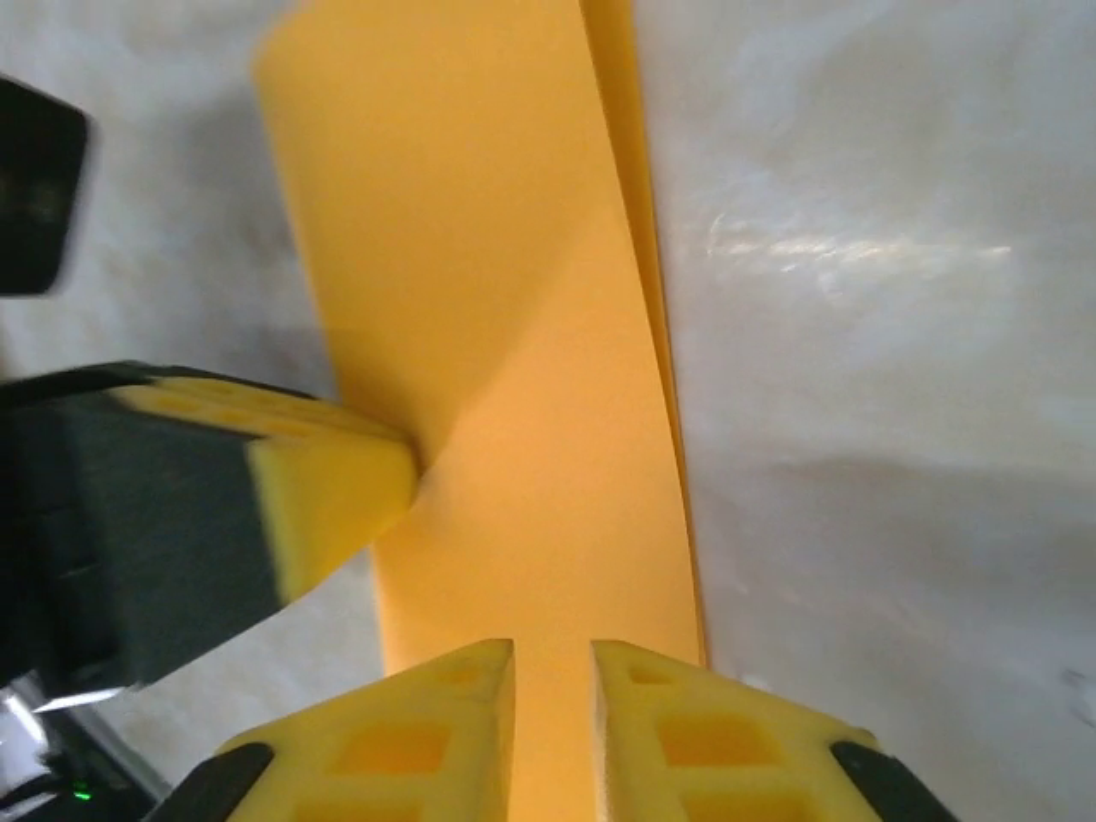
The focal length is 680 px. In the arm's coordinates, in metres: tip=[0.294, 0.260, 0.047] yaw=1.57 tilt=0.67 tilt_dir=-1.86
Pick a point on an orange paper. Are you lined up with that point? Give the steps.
Orange paper: pixel (439, 132)
Where the gripper would land if lowered straight down: (693, 552)
Error right in the picture: about -0.062 m
Error up in the picture: about 0.079 m
Picture right, in the arm's axes = (cos(yaw), sin(yaw)) = (cos(1.57), sin(1.57)) = (0.001, 1.000)
Picture up, in the arm's axes = (-sin(yaw), cos(yaw)) = (-1.000, 0.001)
Move = error right * picture right + error up * picture up = -0.062 * (0.001, 1.000) + 0.079 * (-1.000, 0.001) = (-0.079, -0.062) m
Target = tip + move = (0.294, 0.260) + (-0.079, -0.062) = (0.215, 0.198) m
Distance to move = sqrt((-0.079)^2 + (-0.062)^2) = 0.100 m
Lined up (within 0.02 m)? 0.100 >= 0.02, so no
